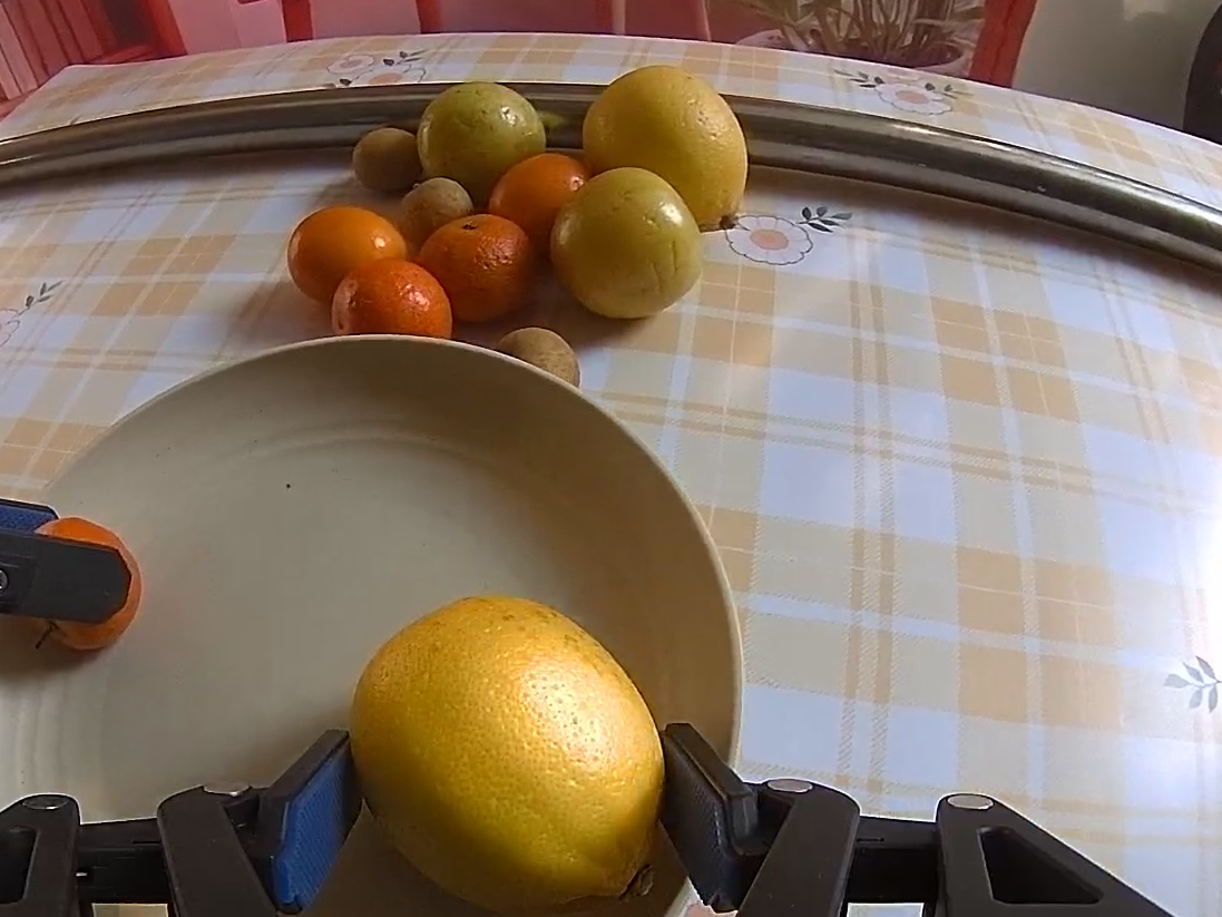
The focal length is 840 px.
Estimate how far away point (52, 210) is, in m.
0.355
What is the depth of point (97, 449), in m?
0.207
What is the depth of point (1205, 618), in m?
0.176
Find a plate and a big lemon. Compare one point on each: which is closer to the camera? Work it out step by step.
Plate: pixel (309, 498), depth: about 20.5 cm
Big lemon: pixel (500, 740), depth: about 11.5 cm
Comparison: 11.5 < 20.5
Closer to the camera: big lemon
